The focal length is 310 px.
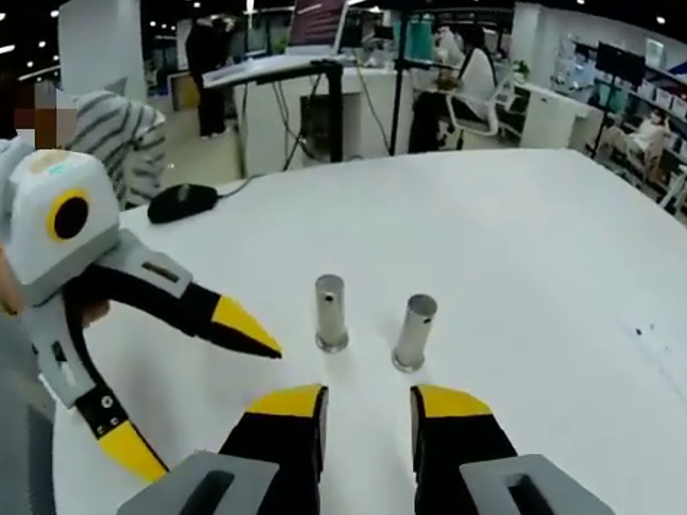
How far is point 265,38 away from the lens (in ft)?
12.851

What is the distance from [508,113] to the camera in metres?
2.874

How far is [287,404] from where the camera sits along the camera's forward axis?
0.302ft

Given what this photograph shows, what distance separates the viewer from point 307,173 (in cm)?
48.2

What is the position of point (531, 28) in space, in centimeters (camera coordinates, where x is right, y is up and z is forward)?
(334.5, 417.3, 362.3)

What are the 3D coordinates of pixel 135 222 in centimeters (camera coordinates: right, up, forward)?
(-30.9, 5.0, 37.9)

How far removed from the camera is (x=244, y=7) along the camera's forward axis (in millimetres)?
3854

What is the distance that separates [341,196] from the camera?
421 millimetres

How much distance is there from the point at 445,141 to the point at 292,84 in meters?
1.206

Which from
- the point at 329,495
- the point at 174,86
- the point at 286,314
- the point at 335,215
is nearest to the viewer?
the point at 329,495

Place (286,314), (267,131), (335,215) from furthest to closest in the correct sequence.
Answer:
(267,131) > (335,215) > (286,314)

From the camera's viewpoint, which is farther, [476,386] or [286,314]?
[286,314]

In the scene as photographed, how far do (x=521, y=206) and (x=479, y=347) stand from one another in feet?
0.944

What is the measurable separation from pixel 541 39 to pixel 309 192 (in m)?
6.157

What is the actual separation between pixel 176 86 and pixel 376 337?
5386 mm

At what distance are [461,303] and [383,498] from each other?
18.4 cm

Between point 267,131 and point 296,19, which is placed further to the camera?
point 267,131

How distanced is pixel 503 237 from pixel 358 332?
23.4 cm

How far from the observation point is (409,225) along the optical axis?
1.207ft

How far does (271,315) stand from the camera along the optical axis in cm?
26.1

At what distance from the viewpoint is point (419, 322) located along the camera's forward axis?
186mm

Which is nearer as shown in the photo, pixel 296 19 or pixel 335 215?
pixel 335 215

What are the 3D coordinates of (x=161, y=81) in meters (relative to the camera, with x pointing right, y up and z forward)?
(-3.226, 3.020, 4.036)
